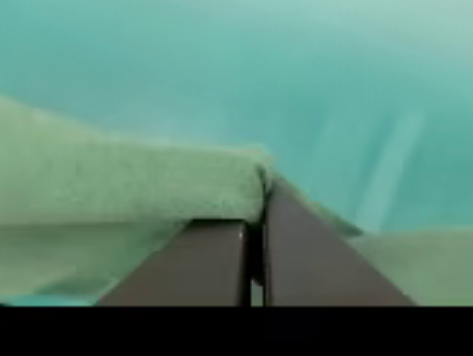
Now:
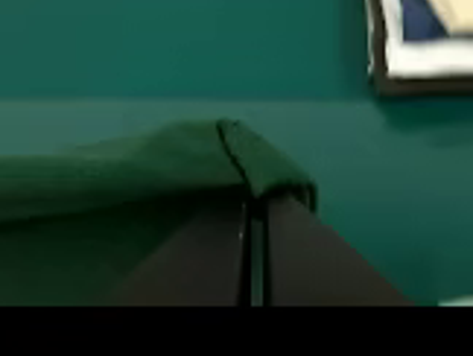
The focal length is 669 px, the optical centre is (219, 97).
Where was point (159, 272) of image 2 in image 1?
on the gripper
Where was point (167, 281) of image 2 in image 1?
on the gripper
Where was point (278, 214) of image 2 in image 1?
on the gripper
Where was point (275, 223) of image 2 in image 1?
on the gripper
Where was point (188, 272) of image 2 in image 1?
on the gripper
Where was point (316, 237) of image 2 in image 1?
on the gripper
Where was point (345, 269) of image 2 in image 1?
on the gripper
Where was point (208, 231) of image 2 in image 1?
on the gripper
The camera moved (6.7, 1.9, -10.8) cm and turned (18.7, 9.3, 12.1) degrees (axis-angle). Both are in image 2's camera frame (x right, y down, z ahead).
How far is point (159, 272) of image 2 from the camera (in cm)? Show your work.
Match in image 1: it moves with the camera, so can't triangulate
Estimated depth ≈ 11.5 cm
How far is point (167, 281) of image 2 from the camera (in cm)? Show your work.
Match in image 1: it moves with the camera, so can't triangulate
Estimated depth ≈ 11.1 cm
